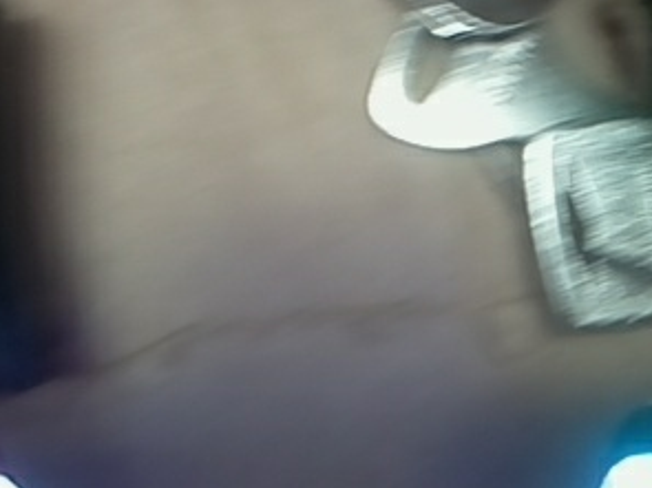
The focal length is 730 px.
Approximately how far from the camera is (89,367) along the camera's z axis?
0.283 ft

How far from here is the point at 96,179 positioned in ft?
0.278

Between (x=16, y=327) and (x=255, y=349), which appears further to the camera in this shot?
(x=255, y=349)

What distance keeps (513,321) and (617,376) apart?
0.015m

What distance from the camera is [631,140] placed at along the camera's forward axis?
8.7 cm

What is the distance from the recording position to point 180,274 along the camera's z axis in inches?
3.42

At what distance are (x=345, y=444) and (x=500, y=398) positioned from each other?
2.0 centimetres

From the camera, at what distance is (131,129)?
0.085m

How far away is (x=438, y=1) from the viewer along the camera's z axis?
0.280 ft

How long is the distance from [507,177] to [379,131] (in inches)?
0.64

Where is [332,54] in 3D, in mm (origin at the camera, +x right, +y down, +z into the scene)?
(1, -22, 86)

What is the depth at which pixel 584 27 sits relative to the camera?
3.41 inches

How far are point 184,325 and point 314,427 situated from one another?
20 millimetres

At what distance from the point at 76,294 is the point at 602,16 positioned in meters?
0.071

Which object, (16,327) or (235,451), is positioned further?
(235,451)

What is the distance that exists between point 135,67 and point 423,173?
36 mm

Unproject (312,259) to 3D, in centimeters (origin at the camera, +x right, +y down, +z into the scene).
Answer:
(-0.2, 0.2, 8.8)

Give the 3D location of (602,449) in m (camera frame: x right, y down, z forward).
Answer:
(0.034, 0.026, 0.092)

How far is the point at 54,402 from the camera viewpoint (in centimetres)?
8.6

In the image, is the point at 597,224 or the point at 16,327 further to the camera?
the point at 597,224

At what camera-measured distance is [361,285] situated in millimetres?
89
